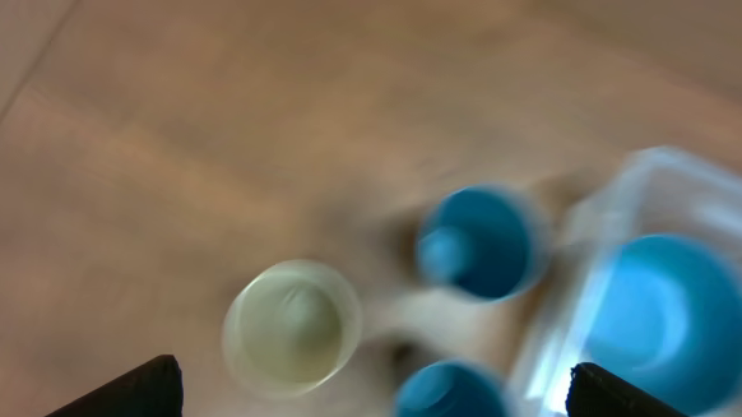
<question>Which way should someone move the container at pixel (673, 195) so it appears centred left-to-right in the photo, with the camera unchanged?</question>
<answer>left</answer>
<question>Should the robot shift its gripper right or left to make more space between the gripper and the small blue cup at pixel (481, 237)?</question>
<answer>left</answer>
